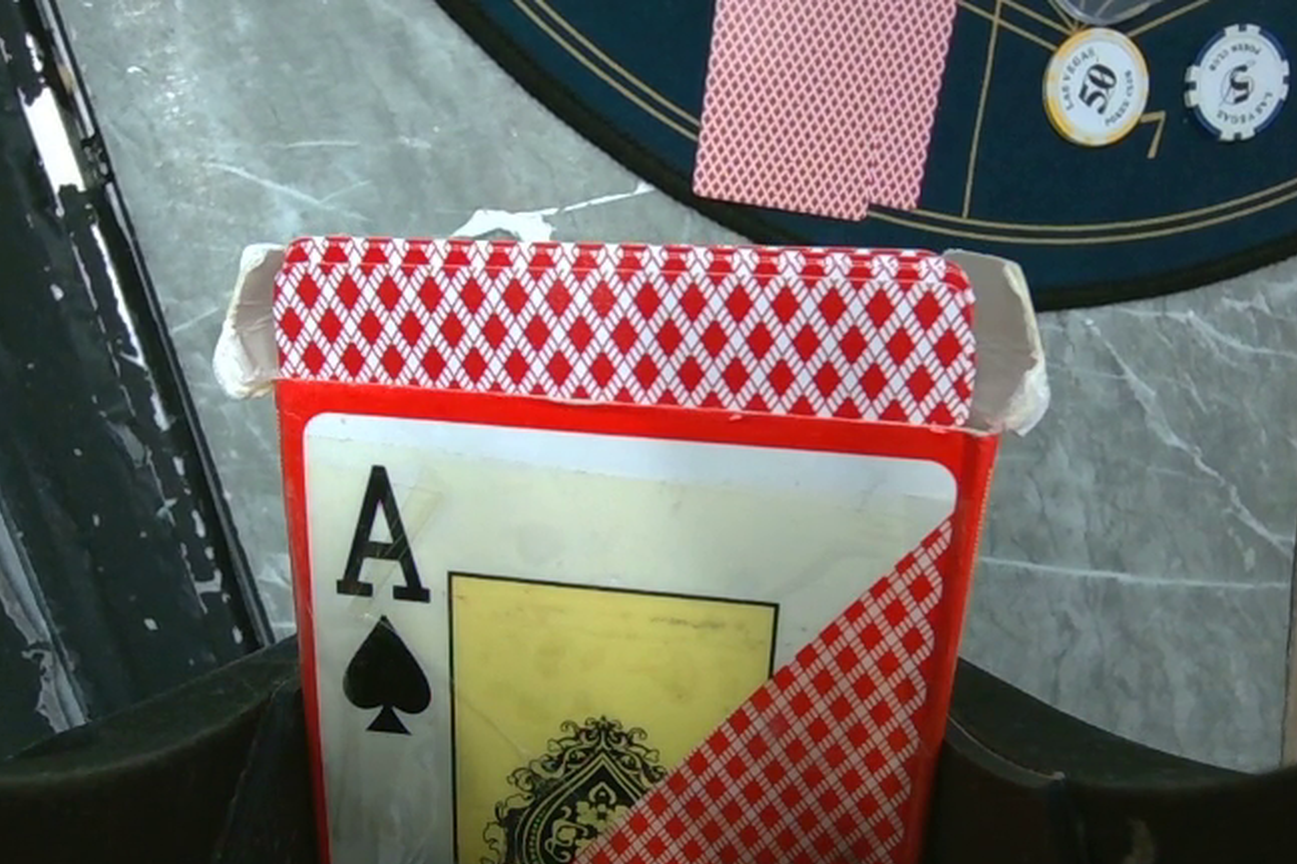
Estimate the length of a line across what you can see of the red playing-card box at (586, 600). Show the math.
Physical size ≈ 6.3 cm
Edge pixels: (298, 597), (963, 606)
Size in the image = sqrt((963 - 298)^2 + (606 - 597)^2) = 665 px
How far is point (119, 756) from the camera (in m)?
0.068
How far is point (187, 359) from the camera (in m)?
0.298
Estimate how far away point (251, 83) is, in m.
0.284
